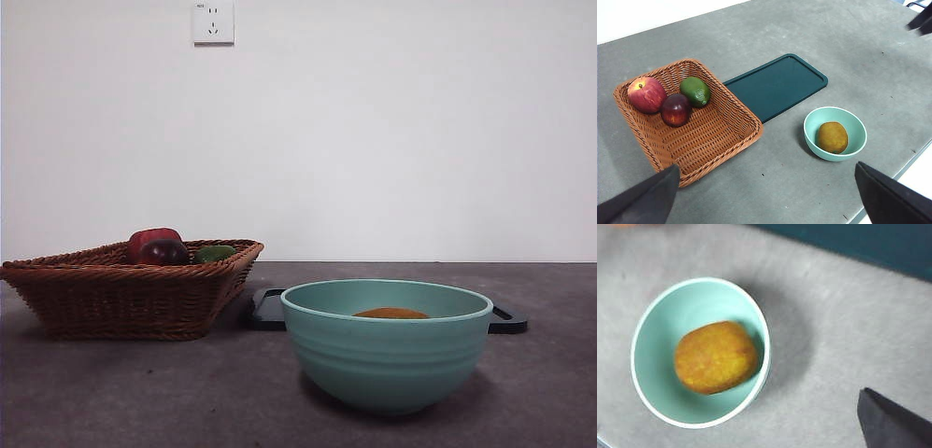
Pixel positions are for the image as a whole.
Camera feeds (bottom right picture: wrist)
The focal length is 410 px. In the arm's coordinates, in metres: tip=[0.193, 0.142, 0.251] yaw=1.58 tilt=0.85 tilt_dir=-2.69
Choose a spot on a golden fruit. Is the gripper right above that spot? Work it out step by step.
Golden fruit: pixel (716, 357)
Spot straight below the gripper: (839, 443)
Error right in the image ≈ -0.080 m
Error up in the image ≈ 0.062 m
Image right, in the arm's axes = (cos(yaw), sin(yaw)) = (cos(1.58), sin(1.58)) = (-0.009, 1.000)
Image up, in the arm's axes = (-sin(yaw), cos(yaw)) = (-1.000, -0.009)
Move = error right × image right + error up × image up = -0.080 × (-0.009, 1.000) + 0.062 × (-1.000, -0.009) = (-0.061, -0.081) m
Target = tip + move = (0.193, 0.142) + (-0.061, -0.081) = (0.132, 0.061) m
Distance to move = √((-0.061)² + (-0.081)²) = 0.101 m
Lined up (within 0.02 m)? 0.101 ≥ 0.02, so no
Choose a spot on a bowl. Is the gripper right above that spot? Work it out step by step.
Bowl: pixel (654, 342)
Spot straight below the gripper: (839, 443)
Error right in the image ≈ -0.140 m
Error up in the image ≈ 0.080 m
Image right, in the arm's axes = (cos(yaw), sin(yaw)) = (cos(1.58), sin(1.58)) = (-0.009, 1.000)
Image up, in the arm's axes = (-sin(yaw), cos(yaw)) = (-1.000, -0.009)
Move = error right × image right + error up × image up = -0.140 × (-0.009, 1.000) + 0.080 × (-1.000, -0.009) = (-0.079, -0.141) m
Target = tip + move = (0.193, 0.142) + (-0.079, -0.141) = (0.114, 0.001) m
Distance to move = √((-0.079)² + (-0.141)²) = 0.162 m
Lined up (within 0.02 m)? 0.162 ≥ 0.02, so no
